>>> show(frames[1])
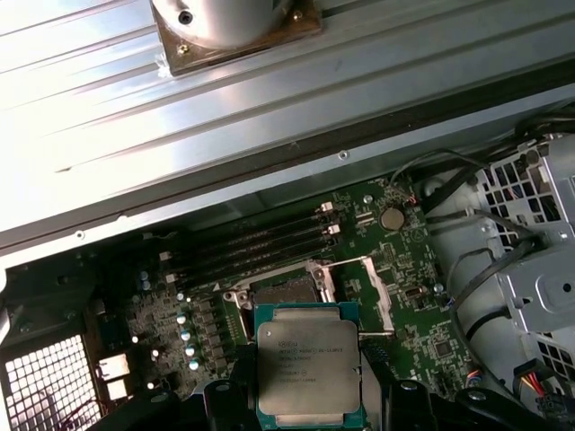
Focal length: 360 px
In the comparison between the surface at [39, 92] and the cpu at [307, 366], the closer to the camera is the cpu at [307, 366].
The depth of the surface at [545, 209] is 259mm.
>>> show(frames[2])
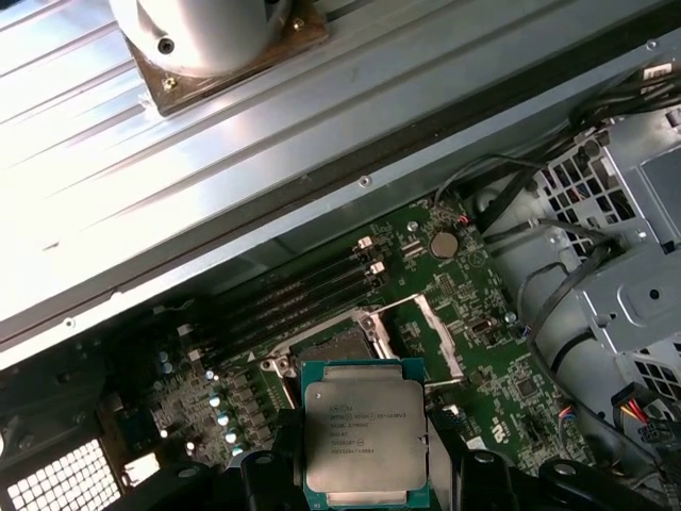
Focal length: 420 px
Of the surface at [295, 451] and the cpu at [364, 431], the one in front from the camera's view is the surface at [295, 451].
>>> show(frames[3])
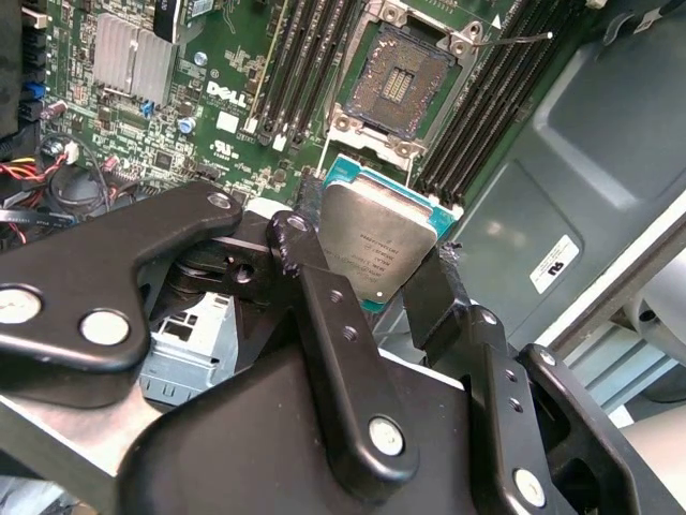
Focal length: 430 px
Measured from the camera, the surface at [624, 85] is 217mm away.
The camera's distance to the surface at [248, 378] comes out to 69mm.
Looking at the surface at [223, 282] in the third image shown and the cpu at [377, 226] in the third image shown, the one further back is the cpu at [377, 226] in the third image shown.
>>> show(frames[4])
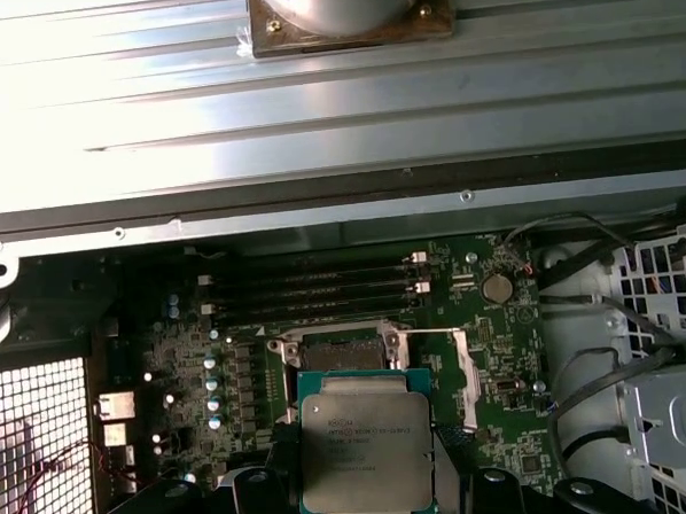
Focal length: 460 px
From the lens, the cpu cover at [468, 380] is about 315mm away.
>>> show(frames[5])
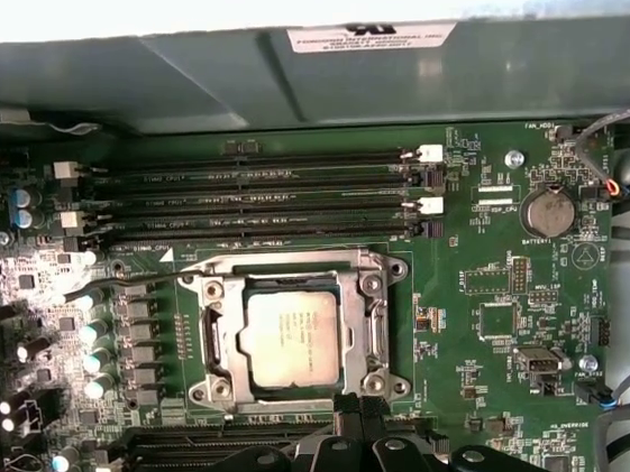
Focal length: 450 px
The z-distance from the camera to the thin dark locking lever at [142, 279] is 198mm.
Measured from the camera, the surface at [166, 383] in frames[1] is 312mm away.
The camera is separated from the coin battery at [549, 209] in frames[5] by 186mm.
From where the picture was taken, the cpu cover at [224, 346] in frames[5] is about 198mm away.
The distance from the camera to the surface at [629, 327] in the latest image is 210mm.
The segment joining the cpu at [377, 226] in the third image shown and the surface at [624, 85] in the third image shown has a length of 173mm.
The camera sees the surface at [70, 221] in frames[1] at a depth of 177mm.
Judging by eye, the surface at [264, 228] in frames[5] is 197mm from the camera.
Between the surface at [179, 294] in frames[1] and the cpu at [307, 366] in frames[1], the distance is 197mm.
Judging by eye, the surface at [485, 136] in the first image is 288mm from the camera.
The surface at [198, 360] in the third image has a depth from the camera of 309mm.
